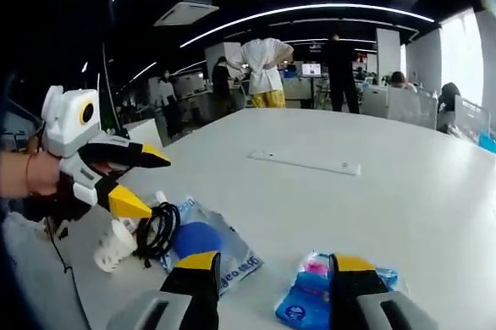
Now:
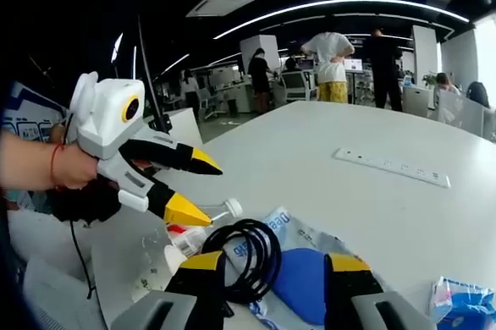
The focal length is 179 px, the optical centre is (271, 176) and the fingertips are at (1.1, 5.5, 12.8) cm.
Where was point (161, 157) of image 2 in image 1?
[116, 157]
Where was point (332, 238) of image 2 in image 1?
[217, 214]
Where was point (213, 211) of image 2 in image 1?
[146, 199]
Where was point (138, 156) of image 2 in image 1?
[97, 159]
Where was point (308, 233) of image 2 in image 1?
[204, 212]
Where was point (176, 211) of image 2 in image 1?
[117, 199]
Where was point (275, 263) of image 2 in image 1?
[175, 230]
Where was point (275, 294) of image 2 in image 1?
[174, 251]
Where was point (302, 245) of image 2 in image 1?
[198, 220]
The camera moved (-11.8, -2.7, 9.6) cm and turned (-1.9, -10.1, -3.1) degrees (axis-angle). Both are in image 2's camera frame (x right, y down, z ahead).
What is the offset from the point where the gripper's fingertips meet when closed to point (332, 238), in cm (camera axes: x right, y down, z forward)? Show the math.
Match in image 1: (217, 214)
Lens distortion: too large to triangulate
Depth by eye ≈ 20.8 cm
Right of the camera ≈ 7.6 cm
Down from the camera ≈ 7.7 cm
Offset = (right, down, depth) − fingertips = (7.6, 7.7, 20.8) − (1.1, 5.5, 12.8) = (6.5, 2.2, 8.0) cm
Would the fingertips close on that exact spot? no
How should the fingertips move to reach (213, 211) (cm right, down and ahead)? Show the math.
Match in image 1: (146, 199)
Lens distortion: too large to triangulate
Depth by eye ≈ 24.6 cm
Right of the camera ≈ -8.4 cm
Down from the camera ≈ 5.1 cm
Offset = (right, down, depth) − fingertips = (-8.4, 5.1, 24.6) − (1.1, 5.5, 12.8) = (-9.5, -0.4, 11.8) cm
Would the fingertips close on that exact spot? no
